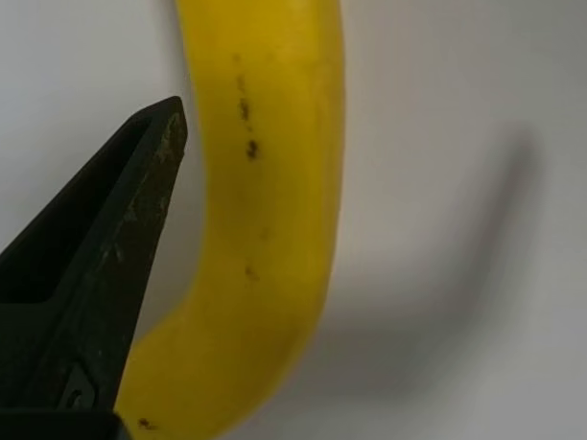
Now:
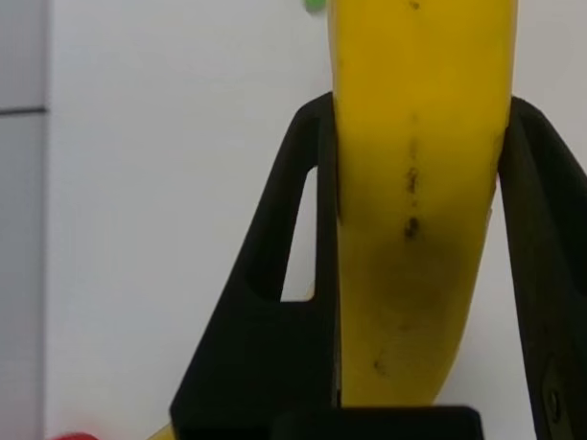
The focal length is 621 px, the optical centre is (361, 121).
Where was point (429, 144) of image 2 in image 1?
moved
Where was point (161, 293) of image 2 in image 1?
out of view
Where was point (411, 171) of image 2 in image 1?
moved
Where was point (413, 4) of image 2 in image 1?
moved
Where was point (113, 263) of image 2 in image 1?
out of view
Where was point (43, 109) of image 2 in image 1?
out of view
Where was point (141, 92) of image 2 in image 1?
out of view
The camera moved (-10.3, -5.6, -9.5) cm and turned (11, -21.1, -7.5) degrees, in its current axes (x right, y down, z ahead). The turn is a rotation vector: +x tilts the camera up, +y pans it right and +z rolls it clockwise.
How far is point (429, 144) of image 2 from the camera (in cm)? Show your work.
Match in image 1: it moved, so can't triangulate
Estimated depth ≈ 10.5 cm
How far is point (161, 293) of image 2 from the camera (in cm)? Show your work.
Match in image 1: out of view, so can't triangulate
Estimated depth ≈ 37.3 cm
